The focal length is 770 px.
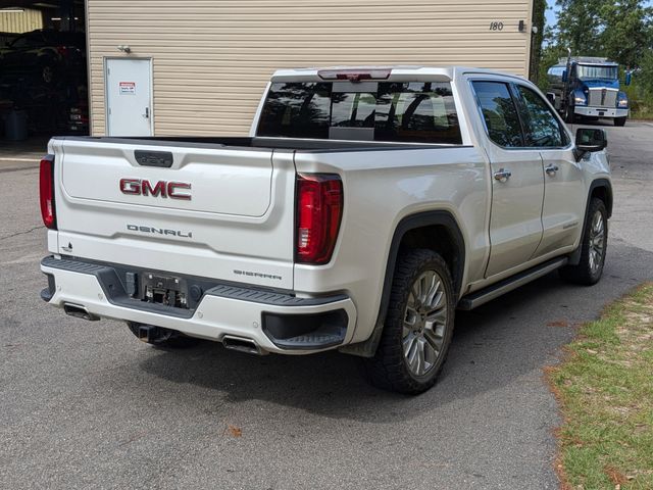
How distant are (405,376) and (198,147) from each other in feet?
5.62

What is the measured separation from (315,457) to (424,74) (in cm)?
281

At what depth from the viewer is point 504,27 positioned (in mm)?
15047

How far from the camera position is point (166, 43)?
713 inches

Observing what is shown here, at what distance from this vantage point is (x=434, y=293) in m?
4.60

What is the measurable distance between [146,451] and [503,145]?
3.20 metres

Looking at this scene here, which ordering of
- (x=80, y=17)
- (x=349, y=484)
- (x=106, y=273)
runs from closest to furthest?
(x=349, y=484)
(x=106, y=273)
(x=80, y=17)

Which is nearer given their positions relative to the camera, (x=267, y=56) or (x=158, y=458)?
(x=158, y=458)

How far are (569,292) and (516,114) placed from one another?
211 centimetres

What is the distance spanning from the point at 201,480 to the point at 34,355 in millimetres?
2175

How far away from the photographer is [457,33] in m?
15.5

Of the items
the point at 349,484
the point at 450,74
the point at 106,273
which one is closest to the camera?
the point at 349,484

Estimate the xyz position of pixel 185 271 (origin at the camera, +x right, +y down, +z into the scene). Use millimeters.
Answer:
(-733, 135, 3984)

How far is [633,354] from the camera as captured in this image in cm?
527

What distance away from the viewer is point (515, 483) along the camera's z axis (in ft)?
11.5

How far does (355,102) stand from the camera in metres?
5.62

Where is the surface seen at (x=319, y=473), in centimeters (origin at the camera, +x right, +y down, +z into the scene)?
(-3, 106, 358)

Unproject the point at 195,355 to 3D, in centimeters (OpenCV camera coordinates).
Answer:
(-89, 75, 523)

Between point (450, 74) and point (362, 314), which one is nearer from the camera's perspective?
point (362, 314)

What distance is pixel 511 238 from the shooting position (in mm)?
5465

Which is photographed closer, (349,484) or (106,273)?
(349,484)

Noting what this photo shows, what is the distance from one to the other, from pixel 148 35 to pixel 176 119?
6.81ft

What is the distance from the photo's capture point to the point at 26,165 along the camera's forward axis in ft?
56.5
